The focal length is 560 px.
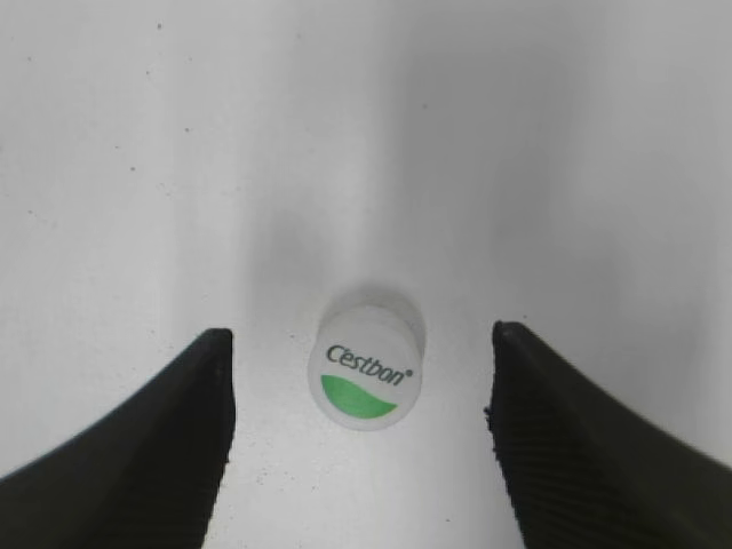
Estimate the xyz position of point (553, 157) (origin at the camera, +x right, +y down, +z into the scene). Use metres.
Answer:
(0.047, -0.025, 0.144)

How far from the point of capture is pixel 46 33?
14.7 cm

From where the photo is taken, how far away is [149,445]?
78mm

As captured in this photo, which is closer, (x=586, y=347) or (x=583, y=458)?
(x=583, y=458)

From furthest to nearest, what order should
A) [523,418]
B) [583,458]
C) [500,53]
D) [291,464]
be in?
[291,464] > [500,53] > [523,418] > [583,458]

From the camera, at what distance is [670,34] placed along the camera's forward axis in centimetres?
13.7

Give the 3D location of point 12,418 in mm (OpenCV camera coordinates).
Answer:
(-107, 49, 169)

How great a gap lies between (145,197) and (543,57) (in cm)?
11.0

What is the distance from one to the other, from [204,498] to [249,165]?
3.28 inches

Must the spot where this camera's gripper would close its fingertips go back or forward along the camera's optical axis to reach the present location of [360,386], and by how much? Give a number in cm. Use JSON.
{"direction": "forward", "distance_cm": 2.1}

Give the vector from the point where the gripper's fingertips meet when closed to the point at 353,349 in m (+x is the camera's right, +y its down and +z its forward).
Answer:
(-0.003, -0.001, 0.021)

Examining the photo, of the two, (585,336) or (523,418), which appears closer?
(523,418)

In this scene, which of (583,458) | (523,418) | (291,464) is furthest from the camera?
(291,464)

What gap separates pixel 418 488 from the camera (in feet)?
0.540

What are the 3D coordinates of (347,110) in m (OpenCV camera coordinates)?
(-0.006, -0.037, 0.145)

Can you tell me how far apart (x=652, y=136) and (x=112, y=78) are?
0.139 meters

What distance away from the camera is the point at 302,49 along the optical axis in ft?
0.470

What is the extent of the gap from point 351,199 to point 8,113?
0.095 m

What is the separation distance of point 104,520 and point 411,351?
0.088 m

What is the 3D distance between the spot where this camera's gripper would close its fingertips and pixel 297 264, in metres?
0.044

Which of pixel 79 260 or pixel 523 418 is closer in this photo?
pixel 523 418

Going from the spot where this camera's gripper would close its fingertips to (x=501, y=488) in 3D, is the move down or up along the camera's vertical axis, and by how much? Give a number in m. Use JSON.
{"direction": "down", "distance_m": 0.042}

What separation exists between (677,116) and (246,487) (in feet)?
0.512

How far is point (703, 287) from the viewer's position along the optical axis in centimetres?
14.8

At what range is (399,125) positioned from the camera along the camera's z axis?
14.5 cm

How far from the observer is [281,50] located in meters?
0.144

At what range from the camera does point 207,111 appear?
14.8 centimetres
